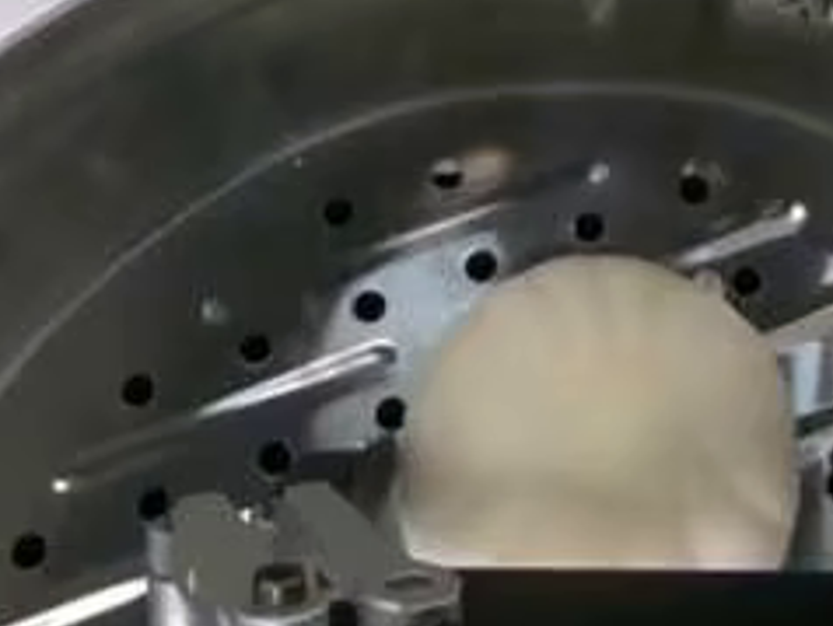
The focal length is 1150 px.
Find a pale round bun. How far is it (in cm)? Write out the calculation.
Pixel: (596, 452)
Edges: (412, 408), (790, 415)
Span in the image = √((790 - 412)² + (415 - 408)²) = 378 px
Physical span ≈ 7.7 cm
Depth = focal length · physical span / span in the image = 1150 · 7.7 / 378 = 23.4 cm
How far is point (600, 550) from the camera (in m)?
0.214
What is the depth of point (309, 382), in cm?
23.8
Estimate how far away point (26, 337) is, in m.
0.227
